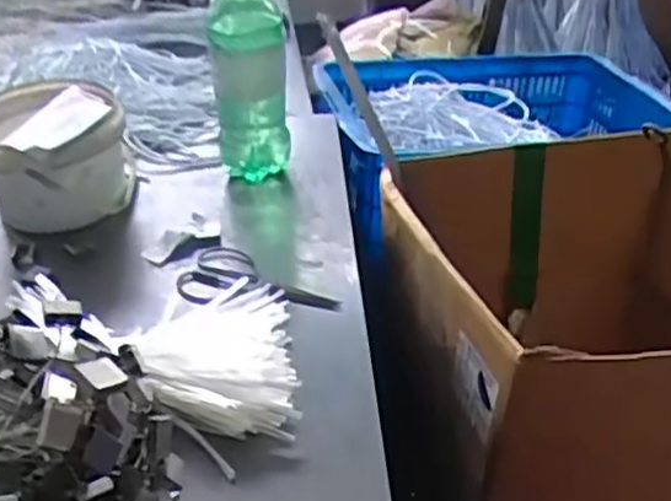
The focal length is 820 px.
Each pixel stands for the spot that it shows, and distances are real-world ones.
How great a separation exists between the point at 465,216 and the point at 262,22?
43.0cm

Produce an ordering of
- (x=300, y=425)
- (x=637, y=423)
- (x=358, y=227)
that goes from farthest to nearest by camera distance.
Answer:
(x=358, y=227) → (x=637, y=423) → (x=300, y=425)

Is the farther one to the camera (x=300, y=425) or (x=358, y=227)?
(x=358, y=227)

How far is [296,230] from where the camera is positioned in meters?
1.00

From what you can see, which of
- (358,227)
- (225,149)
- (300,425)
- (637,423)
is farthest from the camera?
(358,227)

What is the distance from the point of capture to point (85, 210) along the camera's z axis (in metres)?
0.98

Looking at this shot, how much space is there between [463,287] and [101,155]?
442 millimetres

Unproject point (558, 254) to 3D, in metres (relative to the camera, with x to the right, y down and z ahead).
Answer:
(0.332, 0.007, 1.230)

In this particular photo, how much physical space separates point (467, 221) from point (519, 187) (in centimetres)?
8.8

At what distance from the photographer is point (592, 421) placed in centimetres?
88.9

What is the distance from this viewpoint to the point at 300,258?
98.3cm

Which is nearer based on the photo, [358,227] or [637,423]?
[637,423]

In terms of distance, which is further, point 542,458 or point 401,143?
point 401,143

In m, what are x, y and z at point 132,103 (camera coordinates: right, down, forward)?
(-0.280, -0.202, 1.129)

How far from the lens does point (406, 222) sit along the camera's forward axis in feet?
3.27

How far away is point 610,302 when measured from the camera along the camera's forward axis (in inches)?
48.83

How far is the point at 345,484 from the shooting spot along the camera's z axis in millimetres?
720

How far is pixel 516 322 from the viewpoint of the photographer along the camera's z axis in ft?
4.31

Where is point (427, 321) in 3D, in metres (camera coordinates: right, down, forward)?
(0.110, 0.085, 0.984)

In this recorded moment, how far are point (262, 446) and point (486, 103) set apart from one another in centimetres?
71.6

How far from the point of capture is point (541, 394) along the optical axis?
86.2 centimetres

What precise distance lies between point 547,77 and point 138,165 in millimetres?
631

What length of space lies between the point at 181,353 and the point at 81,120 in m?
0.34
